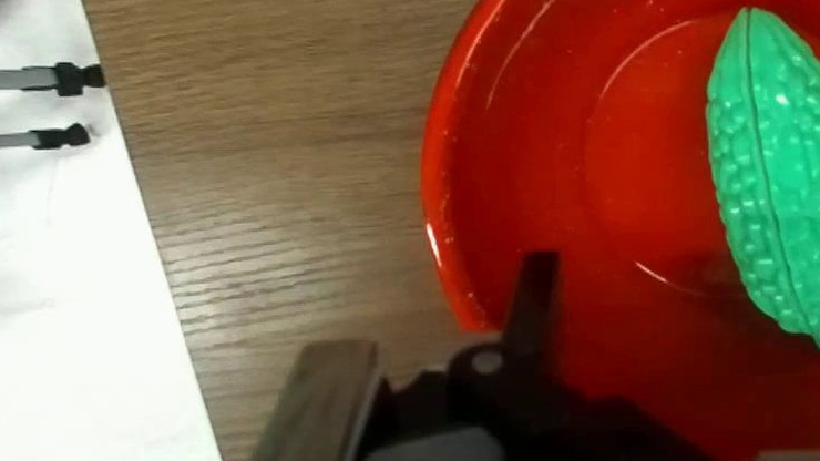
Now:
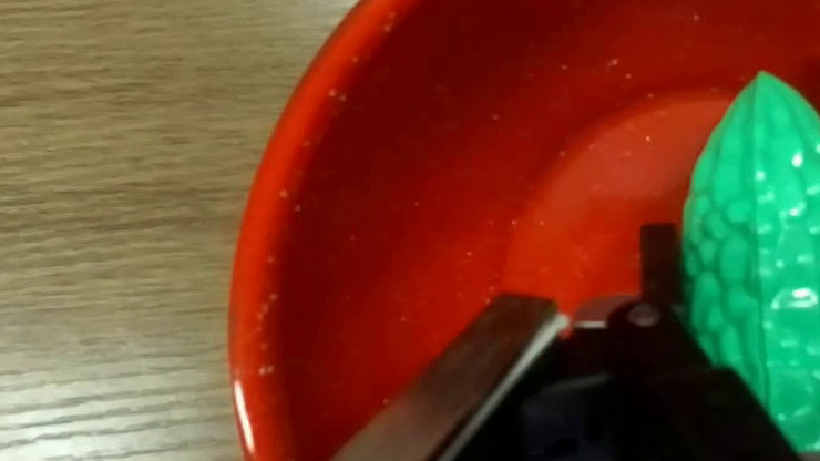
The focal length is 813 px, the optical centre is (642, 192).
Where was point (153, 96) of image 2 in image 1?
[332, 48]
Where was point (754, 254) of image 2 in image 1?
[757, 142]
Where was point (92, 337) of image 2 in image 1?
[319, 217]
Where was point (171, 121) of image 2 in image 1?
[347, 65]
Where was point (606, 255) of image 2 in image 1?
[664, 140]
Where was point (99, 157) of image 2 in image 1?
[302, 94]
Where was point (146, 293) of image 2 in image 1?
[350, 185]
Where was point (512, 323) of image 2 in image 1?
on the gripper
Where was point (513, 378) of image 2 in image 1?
on the gripper
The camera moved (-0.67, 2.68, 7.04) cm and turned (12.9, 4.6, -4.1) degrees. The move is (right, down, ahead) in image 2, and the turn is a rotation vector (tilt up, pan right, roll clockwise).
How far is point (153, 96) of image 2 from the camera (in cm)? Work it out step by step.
Same point in image 1: (332, 48)
Lens distortion: small
Without the rotation = (332, 48) rotated by (-12.9, -4.6, 4.1) degrees = (266, 206)
Shift in x = 266 − 153 = 113 px
Pixels from centre = 266 − 642 = -376 px
Depth = (focal length × move right − pixels from centre × move ahead) / shift = (813 × (-0.67) − (-376) × 7.04) / 113 = (-544.71 − (-2647.04)) / 113 = 2102.33 / 113 = 18.6 cm
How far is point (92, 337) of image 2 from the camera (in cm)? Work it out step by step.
Same point in image 1: (319, 217)
Lens distortion: small
Without the rotation = (319, 217) rotated by (-12.9, -4.6, 4.1) degrees = (221, 381)
Shift in x = 221 − 92 = 129 px
Pixels from centre = 221 − 642 = -421 px
Depth = (focal length × move right − pixels from centre × move ahead) / shift = (813 × (-0.67) − (-421) × 7.04) / 129 = (-544.71 − (-2963.84)) / 129 = 2419.13 / 129 = 18.8 cm
